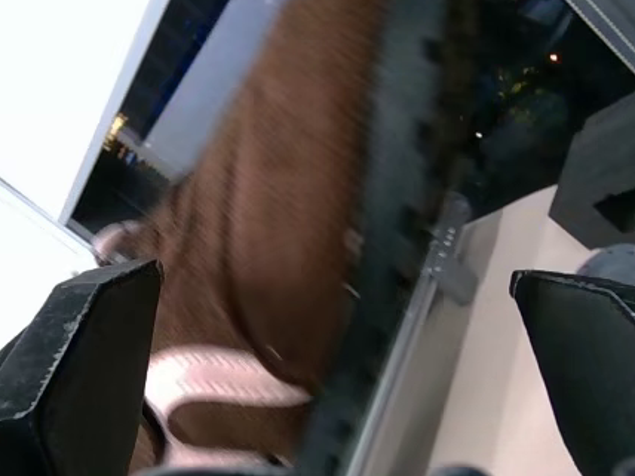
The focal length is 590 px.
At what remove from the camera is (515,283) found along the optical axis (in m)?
0.108

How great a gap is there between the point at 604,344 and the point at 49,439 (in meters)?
0.068

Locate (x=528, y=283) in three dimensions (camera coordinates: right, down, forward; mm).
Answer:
(36, 8, 102)

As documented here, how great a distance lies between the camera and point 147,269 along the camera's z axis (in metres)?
0.094

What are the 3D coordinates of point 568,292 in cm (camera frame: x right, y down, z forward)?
(3.7, 0.8, 8.8)

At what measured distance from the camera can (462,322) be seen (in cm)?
64.2

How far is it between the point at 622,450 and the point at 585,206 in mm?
445

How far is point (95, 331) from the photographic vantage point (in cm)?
6.9

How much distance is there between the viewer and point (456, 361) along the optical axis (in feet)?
1.983

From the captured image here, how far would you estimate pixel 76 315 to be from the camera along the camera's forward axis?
0.224 feet

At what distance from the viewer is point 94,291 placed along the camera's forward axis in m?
0.074

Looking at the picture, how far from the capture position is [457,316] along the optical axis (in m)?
0.654

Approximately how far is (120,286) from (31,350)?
0.062 feet

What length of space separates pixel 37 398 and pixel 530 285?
0.258 feet

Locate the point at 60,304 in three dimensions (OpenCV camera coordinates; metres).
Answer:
(-0.032, 0.008, 0.071)

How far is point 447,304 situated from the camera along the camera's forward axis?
684 millimetres
